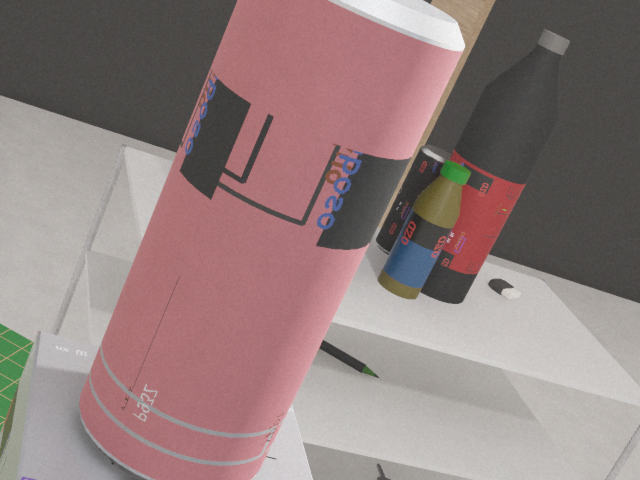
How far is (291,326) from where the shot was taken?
9.28 inches

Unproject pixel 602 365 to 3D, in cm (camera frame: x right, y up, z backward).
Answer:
(32.6, -14.5, -114.0)

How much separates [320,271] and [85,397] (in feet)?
0.24

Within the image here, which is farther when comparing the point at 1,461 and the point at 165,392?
the point at 1,461

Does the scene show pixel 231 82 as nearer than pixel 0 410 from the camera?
Yes

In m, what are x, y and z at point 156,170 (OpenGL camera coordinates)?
(-0.183, 0.078, -1.101)

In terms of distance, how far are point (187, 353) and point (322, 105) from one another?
68mm

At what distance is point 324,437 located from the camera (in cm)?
101.5

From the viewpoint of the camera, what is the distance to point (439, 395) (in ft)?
4.01

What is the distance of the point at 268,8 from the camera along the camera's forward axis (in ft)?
0.70

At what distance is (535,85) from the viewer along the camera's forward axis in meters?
1.03

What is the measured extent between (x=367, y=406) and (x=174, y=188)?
90.8 cm

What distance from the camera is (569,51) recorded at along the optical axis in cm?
366.5

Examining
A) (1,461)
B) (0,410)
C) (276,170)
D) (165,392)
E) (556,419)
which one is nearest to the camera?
(276,170)

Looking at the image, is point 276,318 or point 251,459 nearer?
point 276,318

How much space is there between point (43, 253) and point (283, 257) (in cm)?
224.7

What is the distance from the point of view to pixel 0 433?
12.06 inches

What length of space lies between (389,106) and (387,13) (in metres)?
0.02

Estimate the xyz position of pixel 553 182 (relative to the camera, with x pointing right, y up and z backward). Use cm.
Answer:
(92.3, 22.7, -390.1)

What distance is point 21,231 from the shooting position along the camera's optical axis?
2.43 metres

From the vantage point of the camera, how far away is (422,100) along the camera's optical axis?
22.2 cm

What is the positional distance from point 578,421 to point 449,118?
1.31 m

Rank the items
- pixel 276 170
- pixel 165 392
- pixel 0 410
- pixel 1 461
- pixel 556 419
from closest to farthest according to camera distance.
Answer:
pixel 276 170
pixel 165 392
pixel 1 461
pixel 0 410
pixel 556 419
